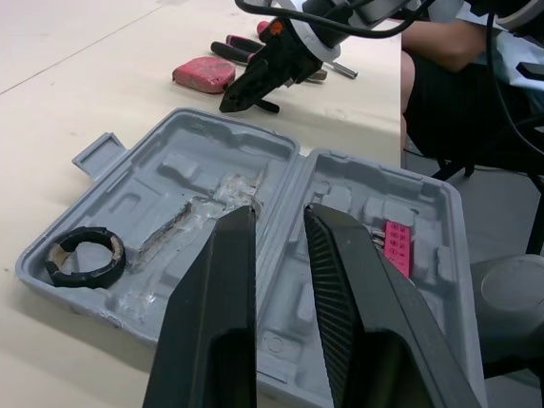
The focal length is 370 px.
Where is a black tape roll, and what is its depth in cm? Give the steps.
Pixel: (102, 278)
Edge pixels: (47, 255), (125, 258)
Apparent size = √((125 − 47)² + (258 − 255)²) = 78 px
Actual size ≈ 4.3 cm
Distance from the camera = focal length × actual size / apparent size = 370 × 4.3 / 78 = 20.4 cm
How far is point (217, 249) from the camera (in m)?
0.076
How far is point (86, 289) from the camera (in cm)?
19.9
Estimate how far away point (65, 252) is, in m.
0.220
